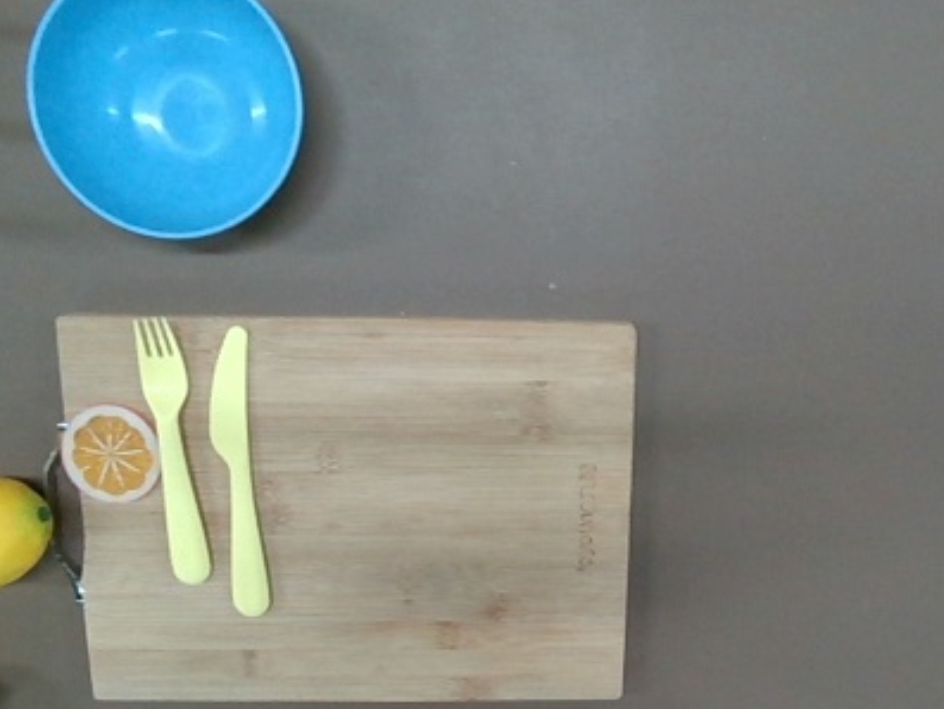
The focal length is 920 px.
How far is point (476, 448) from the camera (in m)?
0.549
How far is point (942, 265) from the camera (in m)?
0.548
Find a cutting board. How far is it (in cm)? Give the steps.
Position in the image: (443, 460)
Opposite edges: (82, 507), (628, 512)
Span in pixels = √((628 − 82)² + (512 − 507)²) = 546 px
True span ≈ 32.5 cm
Distance from the camera = focal length × true span ÷ span in pixels = 920 × 32.5 ÷ 546 = 54.8 cm
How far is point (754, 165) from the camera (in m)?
0.530
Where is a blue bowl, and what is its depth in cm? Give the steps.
Position in the image: (162, 74)
Opposite edges: (71, 190), (257, 3)
Span in pixels = √((257 − 71)² + (190 − 3)²) = 264 px
True span ≈ 13.5 cm
Distance from the camera = focal length × true span ÷ span in pixels = 920 × 13.5 ÷ 264 = 47.0 cm
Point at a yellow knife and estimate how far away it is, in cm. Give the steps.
Position in the image: (227, 400)
Opposite edges: (225, 337), (248, 614)
Span in pixels = √((248 − 225)² + (614 − 337)²) = 278 px
True span ≈ 16.8 cm
Distance from the camera = focal length × true span ÷ span in pixels = 920 × 16.8 ÷ 278 = 55.6 cm
